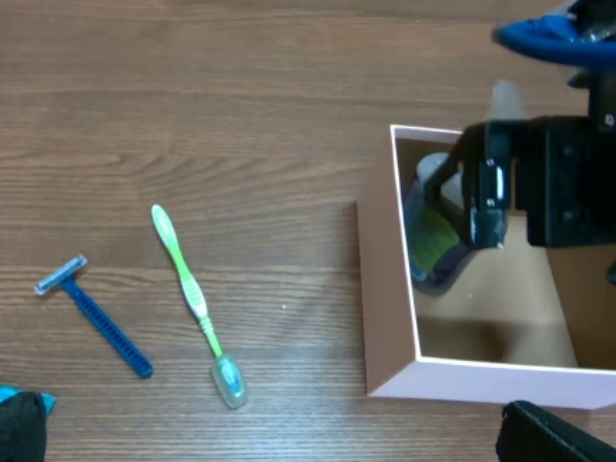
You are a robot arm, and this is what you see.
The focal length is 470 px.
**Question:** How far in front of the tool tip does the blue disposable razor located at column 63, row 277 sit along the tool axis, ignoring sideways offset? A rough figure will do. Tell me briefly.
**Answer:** Close to 25 centimetres.

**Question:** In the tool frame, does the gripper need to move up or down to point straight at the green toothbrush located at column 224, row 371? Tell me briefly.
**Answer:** Go down.

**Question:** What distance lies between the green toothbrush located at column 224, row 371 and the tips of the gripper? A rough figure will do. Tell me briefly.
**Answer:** About 25 centimetres.

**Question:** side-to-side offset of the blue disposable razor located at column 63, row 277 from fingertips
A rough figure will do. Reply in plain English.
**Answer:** 17 centimetres left to line up with the blue disposable razor located at column 63, row 277.

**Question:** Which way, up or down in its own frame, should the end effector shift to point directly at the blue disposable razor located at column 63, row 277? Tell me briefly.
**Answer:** Go down.

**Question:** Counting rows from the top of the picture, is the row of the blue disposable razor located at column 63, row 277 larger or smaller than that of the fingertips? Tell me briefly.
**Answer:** The row number is smaller for the blue disposable razor located at column 63, row 277.

